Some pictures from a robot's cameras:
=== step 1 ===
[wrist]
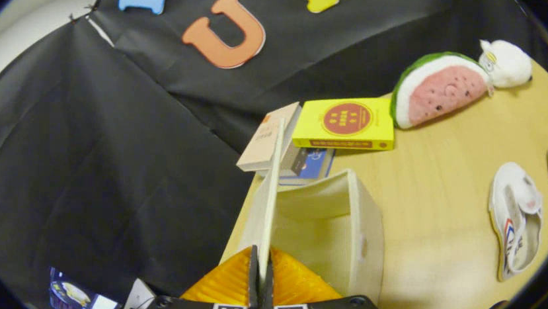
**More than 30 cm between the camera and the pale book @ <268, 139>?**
yes

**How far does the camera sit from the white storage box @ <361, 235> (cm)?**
23.4 cm

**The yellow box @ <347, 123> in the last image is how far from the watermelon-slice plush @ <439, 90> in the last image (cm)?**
27.3 cm

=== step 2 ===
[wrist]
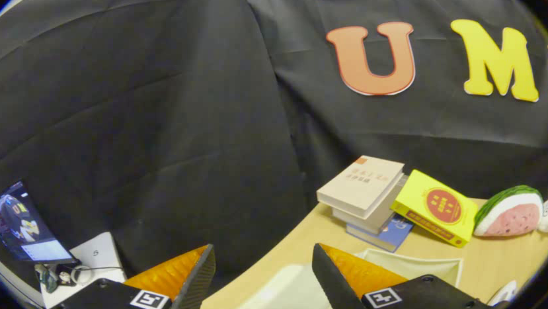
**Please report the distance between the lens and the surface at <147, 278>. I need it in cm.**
7.7 cm

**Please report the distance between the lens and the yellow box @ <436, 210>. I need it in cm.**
41.3 cm

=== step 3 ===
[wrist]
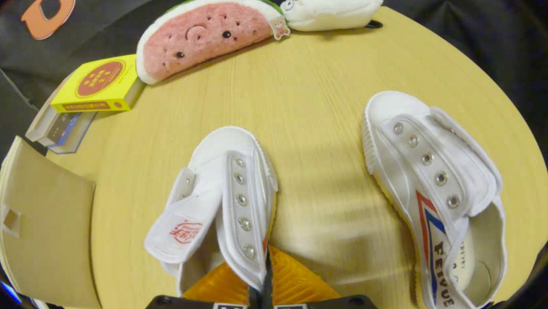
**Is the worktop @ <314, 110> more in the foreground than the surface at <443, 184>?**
no

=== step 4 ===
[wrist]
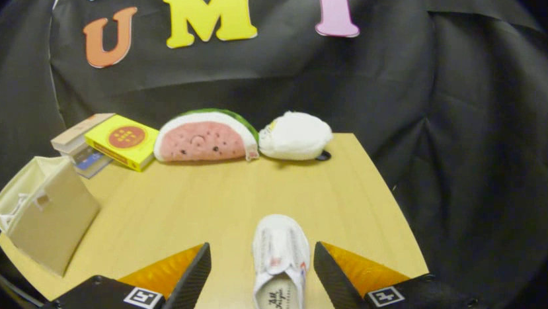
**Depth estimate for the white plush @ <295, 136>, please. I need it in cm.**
50.9 cm

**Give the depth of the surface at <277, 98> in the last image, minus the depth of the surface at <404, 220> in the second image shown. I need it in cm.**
30.9 cm

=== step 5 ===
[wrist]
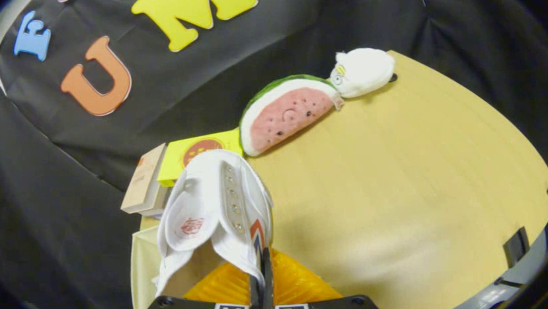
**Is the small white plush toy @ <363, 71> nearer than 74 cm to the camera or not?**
yes

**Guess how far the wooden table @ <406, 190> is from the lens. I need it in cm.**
33.9 cm

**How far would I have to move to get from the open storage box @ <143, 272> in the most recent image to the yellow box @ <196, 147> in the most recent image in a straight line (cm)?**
43.3 cm

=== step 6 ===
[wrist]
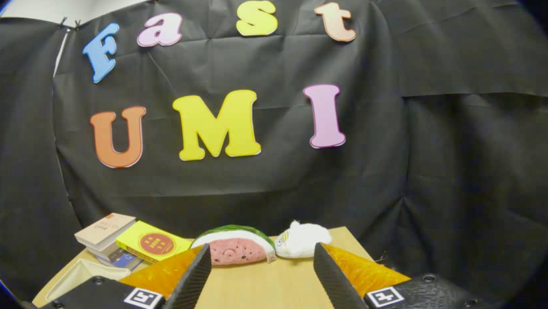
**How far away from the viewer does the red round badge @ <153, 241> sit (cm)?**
61.8 cm

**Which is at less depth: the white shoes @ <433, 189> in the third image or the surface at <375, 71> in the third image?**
the white shoes @ <433, 189> in the third image

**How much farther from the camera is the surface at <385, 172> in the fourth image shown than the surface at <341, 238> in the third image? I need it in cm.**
79.0 cm

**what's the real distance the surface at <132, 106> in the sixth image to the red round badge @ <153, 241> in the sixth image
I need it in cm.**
68.3 cm

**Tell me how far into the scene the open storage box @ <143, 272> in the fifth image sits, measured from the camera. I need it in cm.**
30.4 cm

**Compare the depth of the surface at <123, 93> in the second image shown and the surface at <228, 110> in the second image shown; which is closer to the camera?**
the surface at <123, 93> in the second image shown

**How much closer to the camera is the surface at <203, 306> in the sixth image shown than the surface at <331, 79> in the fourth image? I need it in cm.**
31.9 cm

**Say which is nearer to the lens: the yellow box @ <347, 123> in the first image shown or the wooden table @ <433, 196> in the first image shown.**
the wooden table

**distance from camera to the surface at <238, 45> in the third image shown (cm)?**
33.4 cm

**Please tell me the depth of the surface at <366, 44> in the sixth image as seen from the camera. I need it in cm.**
84.5 cm

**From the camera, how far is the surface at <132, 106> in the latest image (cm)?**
80.1 cm

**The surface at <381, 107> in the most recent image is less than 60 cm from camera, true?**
no

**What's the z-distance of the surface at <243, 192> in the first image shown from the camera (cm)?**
106.4 cm

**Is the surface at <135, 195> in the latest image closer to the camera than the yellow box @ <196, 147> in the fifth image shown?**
no

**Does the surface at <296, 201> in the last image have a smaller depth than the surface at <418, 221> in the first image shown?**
no

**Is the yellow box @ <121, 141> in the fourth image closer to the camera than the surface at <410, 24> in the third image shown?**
no

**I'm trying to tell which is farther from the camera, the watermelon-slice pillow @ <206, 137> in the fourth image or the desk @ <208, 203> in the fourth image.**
the watermelon-slice pillow

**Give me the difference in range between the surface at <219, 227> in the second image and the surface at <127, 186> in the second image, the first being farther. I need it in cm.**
20.6 cm

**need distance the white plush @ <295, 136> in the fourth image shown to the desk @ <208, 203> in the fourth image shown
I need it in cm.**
26.7 cm

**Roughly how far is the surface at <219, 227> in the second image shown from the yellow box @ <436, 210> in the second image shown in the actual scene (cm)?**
77.6 cm

